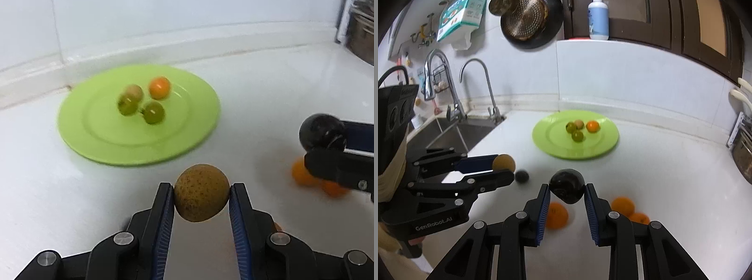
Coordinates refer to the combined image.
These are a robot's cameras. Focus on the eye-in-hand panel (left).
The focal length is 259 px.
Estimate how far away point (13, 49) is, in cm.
31.8
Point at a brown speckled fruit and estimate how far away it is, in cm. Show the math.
Position in the image: (201, 193)
Edge pixels: (202, 163), (202, 222)
Span in pixels = 222 − 163 = 59 px
Real span ≈ 2.8 cm
Distance = focal length × real span / span in pixels = 259 × 2.8 / 59 = 12.3 cm
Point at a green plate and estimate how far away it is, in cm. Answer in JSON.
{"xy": [103, 138], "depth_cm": 30.0}
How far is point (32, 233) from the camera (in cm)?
19.7
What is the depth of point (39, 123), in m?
0.321
